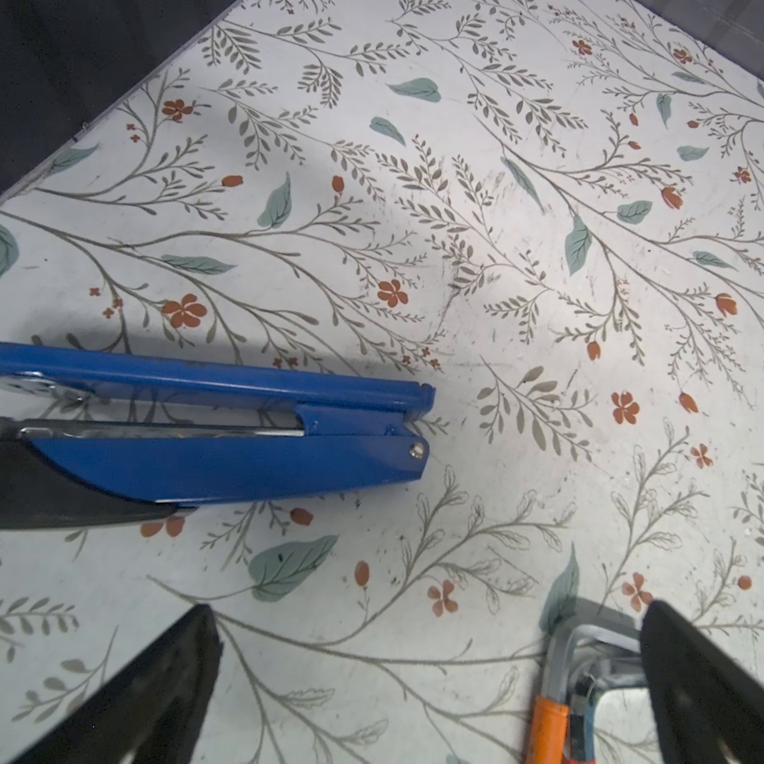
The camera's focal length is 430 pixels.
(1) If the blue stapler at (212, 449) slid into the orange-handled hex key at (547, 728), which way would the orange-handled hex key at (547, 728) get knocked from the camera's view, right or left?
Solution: Right
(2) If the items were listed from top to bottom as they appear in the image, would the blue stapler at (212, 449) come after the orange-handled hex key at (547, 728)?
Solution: No
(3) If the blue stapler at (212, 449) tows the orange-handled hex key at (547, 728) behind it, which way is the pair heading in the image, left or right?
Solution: Left
